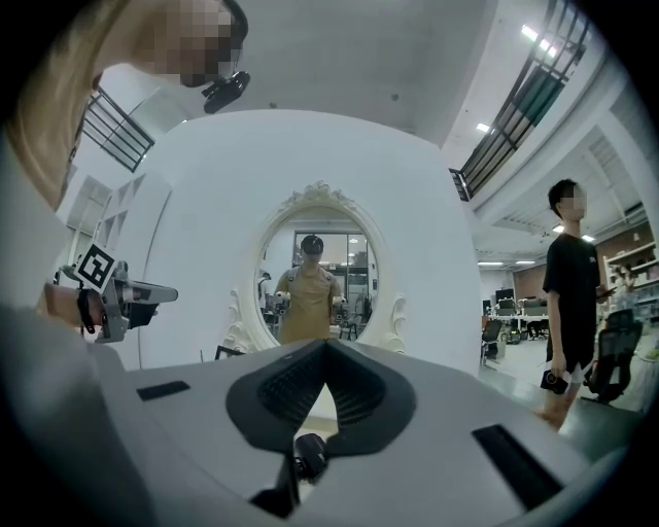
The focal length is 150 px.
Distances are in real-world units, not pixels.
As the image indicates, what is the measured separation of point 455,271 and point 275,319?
71.6 cm

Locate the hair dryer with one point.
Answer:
(307, 456)

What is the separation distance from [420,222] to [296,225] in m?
0.506

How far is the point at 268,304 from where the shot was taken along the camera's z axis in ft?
1.832

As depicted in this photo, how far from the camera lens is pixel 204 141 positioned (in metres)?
0.895

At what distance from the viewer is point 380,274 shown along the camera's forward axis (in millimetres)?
520

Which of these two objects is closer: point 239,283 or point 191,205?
point 239,283

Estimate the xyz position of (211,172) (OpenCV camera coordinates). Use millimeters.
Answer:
(-707, -540, 728)

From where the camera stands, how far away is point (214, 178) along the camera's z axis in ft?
2.313

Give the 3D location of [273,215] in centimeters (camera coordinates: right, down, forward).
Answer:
(-22.2, -18.5, 58.7)

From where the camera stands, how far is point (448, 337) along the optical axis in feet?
1.447

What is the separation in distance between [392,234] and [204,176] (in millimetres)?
1097

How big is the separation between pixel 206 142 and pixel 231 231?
1.062m

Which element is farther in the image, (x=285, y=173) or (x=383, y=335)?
(x=285, y=173)

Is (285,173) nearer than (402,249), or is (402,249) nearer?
(402,249)

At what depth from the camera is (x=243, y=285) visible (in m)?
0.533

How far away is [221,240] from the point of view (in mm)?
589

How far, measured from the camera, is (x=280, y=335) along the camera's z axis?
0.530m
